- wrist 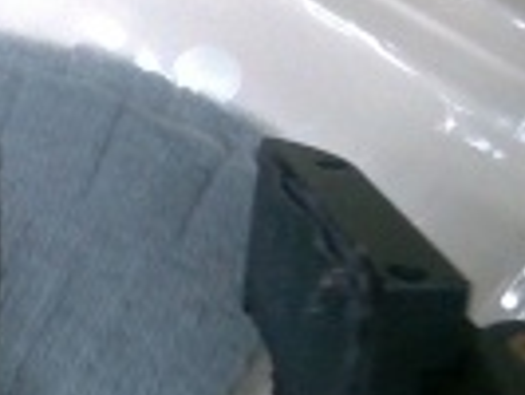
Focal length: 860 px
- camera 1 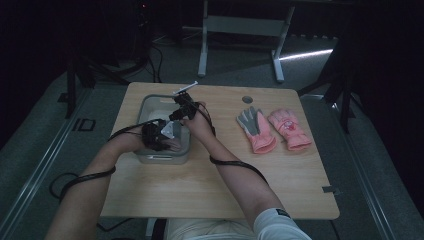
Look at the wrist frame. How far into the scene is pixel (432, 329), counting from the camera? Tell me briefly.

Pixel (432, 329) has a depth from the camera of 8 centimeters.

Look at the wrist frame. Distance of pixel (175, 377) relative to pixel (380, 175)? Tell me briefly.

Taking depth into account, pixel (380, 175) and pixel (175, 377) are 6 centimeters apart.

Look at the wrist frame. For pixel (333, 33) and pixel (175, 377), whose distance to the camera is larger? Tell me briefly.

Of pixel (333, 33) and pixel (175, 377), the one sitting further away is pixel (333, 33).

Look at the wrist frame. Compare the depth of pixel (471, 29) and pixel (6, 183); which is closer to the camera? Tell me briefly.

Of pixel (6, 183) and pixel (471, 29), the one nearer the lens is pixel (6, 183).

